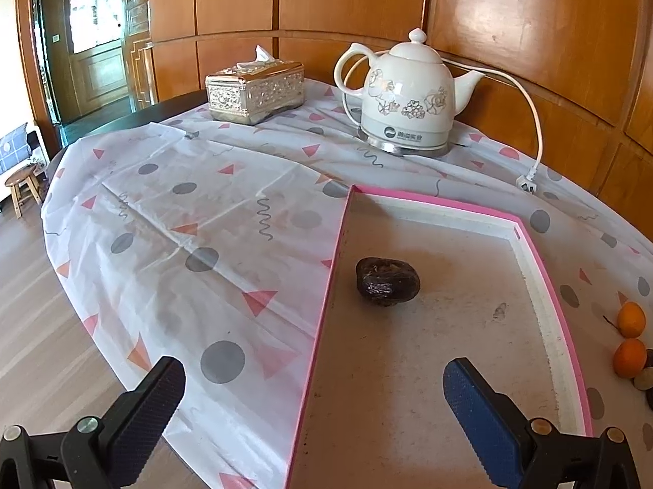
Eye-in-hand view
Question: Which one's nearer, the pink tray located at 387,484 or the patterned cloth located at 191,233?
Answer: the pink tray

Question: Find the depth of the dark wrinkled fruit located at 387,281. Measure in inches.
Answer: 8.0 inches

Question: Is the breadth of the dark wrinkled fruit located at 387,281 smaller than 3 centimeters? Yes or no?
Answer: no

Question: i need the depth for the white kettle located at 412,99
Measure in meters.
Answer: 0.370 meters

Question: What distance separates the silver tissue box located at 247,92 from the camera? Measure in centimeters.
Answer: 46.3 centimeters

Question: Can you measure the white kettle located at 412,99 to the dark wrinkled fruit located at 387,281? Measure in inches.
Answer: 12.1 inches

